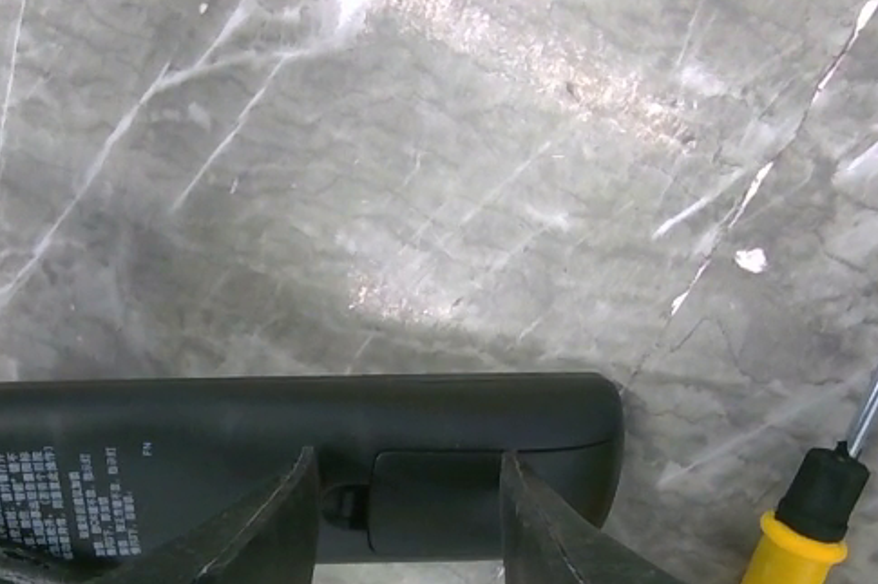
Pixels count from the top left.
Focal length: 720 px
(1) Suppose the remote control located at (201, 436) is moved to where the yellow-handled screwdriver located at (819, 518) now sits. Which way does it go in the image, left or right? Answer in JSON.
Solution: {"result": "right"}
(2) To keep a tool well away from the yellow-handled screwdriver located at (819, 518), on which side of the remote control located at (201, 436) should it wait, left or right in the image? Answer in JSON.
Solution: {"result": "left"}
